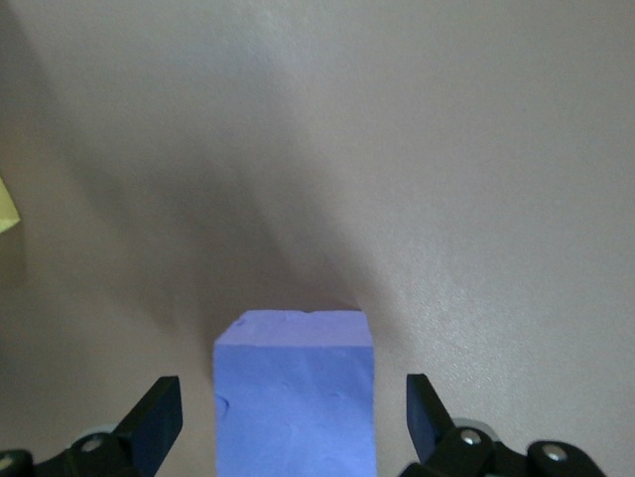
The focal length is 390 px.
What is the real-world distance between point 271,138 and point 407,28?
86 mm

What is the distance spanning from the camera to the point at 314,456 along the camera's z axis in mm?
141

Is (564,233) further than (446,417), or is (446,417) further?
(564,233)

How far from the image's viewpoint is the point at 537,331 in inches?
7.57

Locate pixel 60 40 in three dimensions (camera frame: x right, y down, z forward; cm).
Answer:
(-13.3, -10.2, 19.4)

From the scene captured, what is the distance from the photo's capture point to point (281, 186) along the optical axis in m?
0.194

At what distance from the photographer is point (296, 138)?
0.630 feet

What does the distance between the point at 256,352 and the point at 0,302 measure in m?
0.157

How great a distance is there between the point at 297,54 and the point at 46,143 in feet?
0.450

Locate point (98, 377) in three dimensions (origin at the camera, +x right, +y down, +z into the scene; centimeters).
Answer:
(-11.7, 7.2, 20.0)

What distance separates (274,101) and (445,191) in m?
0.097

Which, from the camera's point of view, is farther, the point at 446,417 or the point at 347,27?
the point at 347,27

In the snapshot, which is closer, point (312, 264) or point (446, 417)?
point (446, 417)

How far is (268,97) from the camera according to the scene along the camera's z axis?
19.1 cm

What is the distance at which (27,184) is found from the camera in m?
0.198

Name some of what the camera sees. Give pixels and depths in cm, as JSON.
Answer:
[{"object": "purple block", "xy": [295, 397], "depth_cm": 14.1}]

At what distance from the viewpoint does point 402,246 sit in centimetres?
19.3

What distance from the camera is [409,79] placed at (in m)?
0.189
